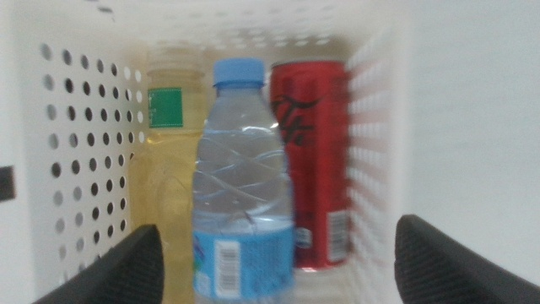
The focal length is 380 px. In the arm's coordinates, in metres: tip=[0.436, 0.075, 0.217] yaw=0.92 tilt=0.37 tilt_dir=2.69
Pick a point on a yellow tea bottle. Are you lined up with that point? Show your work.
Yellow tea bottle: at (173, 169)
Where the gripper would land: (291, 204)
Offset right in the image ≈ -0.086 m
Offset up in the image ≈ 0.020 m
Image right, in the arm's axes = (cos(yaw), sin(yaw)) = (cos(0.92), sin(0.92)) = (0.606, 0.796)
Image up, in the arm's axes = (-sin(yaw), cos(yaw)) = (-0.796, 0.606)
Move = offset right × image right + offset up × image up = -0.086 × (0.606, 0.796) + 0.020 × (-0.796, 0.606) = (-0.068, -0.056) m
Target = tip + move = (0.436, 0.075) + (-0.068, -0.056) = (0.368, 0.019) m
Length of the move = √((-0.068)² + (-0.056)²) = 0.088 m
Lined up (within 0.02 m)? 0.088 ≥ 0.02, so no
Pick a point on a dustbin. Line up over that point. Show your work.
Dustbin: at (84, 152)
Where the gripper would land: (291, 204)
Offset right in the image ≈ -0.126 m
Offset up in the image ≈ 0.033 m
Image right, in the arm's axes = (cos(yaw), sin(yaw)) = (cos(0.92), sin(0.92)) = (0.606, 0.796)
Image up, in the arm's axes = (-sin(yaw), cos(yaw)) = (-0.796, 0.606)
Move = offset right × image right + offset up × image up = -0.126 × (0.606, 0.796) + 0.033 × (-0.796, 0.606) = (-0.103, -0.080) m
Target = tip + move = (0.436, 0.075) + (-0.103, -0.080) = (0.333, -0.005) m
Length of the move = √((-0.103)² + (-0.080)²) = 0.130 m
Lined up to begin with (within 0.02 m)? 0.130 ≥ 0.02, so no
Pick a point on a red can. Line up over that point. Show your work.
Red can: at (311, 160)
Where the gripper would land: (291, 204)
Offset right in the image ≈ 0.013 m
Offset up in the image ≈ 0.024 m
Image right, in the arm's axes = (cos(yaw), sin(yaw)) = (cos(0.92), sin(0.92)) = (0.606, 0.796)
Image up, in the arm's axes = (-sin(yaw), cos(yaw)) = (-0.796, 0.606)
Move = offset right × image right + offset up × image up = 0.013 × (0.606, 0.796) + 0.024 × (-0.796, 0.606) = (-0.011, 0.025) m
Target = tip + move = (0.436, 0.075) + (-0.011, 0.025) = (0.425, 0.100) m
Length of the move = √((-0.011)² + 0.025²) = 0.027 m
Lined up to begin with (within 0.02 m)? 0.027 ≥ 0.02, so no
